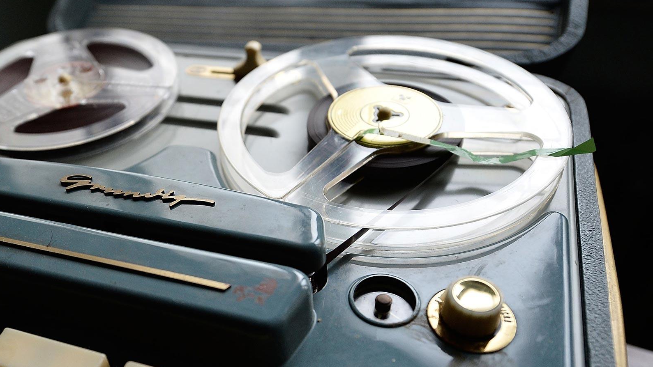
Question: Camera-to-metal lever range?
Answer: 53.3 cm

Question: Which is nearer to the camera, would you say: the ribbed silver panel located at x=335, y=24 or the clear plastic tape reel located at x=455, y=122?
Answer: the clear plastic tape reel

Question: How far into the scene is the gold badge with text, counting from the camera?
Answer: 42.0 cm

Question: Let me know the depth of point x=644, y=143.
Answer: 71.6 cm

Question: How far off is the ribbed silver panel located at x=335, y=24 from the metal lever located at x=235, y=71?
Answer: 8.5 cm

